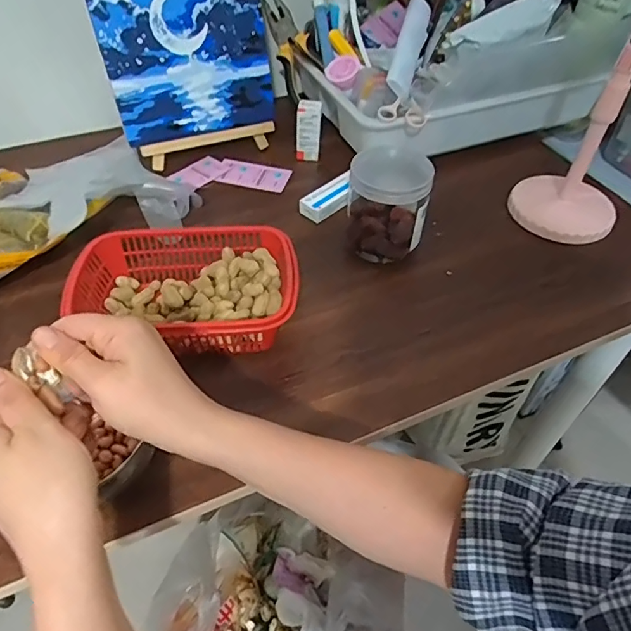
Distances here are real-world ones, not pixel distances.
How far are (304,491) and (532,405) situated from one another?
41.16 inches

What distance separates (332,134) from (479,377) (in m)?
0.430

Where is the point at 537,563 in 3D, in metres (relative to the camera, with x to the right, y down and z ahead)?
(0.134, 0.149, 0.297)

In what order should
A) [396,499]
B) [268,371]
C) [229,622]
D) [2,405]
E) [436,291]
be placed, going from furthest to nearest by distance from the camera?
1. [229,622]
2. [436,291]
3. [268,371]
4. [396,499]
5. [2,405]

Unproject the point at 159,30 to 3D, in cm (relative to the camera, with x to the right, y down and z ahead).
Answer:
(-17.9, -32.8, 56.9)

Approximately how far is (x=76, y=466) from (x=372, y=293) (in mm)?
345

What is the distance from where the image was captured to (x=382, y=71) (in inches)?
24.63

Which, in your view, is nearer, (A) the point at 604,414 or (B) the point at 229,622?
(B) the point at 229,622

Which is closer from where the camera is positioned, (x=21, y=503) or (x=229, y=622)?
(x=21, y=503)

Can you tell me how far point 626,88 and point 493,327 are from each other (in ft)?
0.870

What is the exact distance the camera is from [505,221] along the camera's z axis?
61.0cm

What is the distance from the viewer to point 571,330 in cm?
50.2

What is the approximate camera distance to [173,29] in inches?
22.54

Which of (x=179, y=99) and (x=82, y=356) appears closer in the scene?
(x=82, y=356)

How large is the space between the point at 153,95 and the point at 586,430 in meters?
1.276

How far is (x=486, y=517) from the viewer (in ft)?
1.033

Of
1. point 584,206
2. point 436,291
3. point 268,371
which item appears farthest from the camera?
point 584,206

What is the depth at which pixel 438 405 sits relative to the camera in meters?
0.434

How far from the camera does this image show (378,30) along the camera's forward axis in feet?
2.135

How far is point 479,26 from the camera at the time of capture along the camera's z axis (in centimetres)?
53.7

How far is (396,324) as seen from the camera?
19.70 inches

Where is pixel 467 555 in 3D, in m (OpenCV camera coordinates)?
(0.096, 0.151, 0.311)

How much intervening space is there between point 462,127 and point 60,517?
639 millimetres
